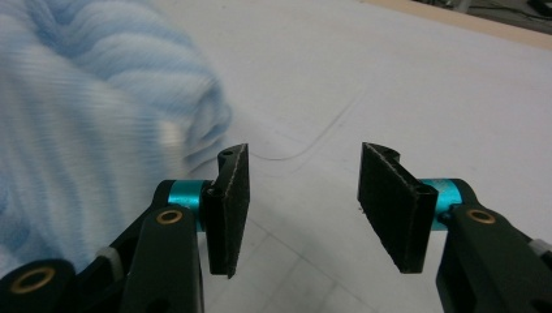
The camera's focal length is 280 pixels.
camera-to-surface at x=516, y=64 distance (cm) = 22.3
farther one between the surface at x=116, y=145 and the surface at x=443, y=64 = surface at x=443, y=64
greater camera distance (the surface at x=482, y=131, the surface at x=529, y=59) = surface at x=529, y=59
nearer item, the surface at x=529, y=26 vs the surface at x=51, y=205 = surface at x=51, y=205
